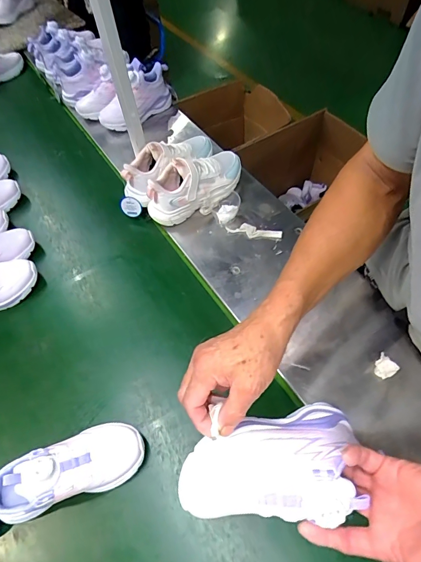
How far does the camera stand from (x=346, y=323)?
64.7 centimetres

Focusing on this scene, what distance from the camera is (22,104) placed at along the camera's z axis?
1.161m

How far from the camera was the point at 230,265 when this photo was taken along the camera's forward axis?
68.3cm

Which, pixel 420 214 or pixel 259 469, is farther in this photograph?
pixel 259 469

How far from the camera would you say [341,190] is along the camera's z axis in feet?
1.264

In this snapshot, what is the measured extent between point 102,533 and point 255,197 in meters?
0.648

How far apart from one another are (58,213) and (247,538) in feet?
2.482

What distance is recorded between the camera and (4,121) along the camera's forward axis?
119.7 cm

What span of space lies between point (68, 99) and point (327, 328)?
3.176 feet

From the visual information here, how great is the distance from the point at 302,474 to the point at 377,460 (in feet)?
0.248

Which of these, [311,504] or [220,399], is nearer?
[311,504]

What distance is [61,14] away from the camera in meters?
1.420

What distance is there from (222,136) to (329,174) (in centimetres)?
51.5

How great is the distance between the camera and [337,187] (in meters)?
0.393

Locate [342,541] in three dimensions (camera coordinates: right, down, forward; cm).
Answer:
(12.8, 25.2, 34.4)

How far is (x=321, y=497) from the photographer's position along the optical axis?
1.092 ft

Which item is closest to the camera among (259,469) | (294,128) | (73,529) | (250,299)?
(259,469)

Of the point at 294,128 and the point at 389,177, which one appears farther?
the point at 294,128

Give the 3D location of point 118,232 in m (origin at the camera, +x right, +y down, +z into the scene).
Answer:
(-0.210, -0.111, 0.802)

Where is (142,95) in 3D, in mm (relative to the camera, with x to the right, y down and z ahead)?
(-176, -477, 895)

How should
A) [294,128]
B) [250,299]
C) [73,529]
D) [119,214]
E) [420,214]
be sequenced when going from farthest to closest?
[294,128] → [119,214] → [250,299] → [73,529] → [420,214]

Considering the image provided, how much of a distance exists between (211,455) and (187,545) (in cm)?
21.7

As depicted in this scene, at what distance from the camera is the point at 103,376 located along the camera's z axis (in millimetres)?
609
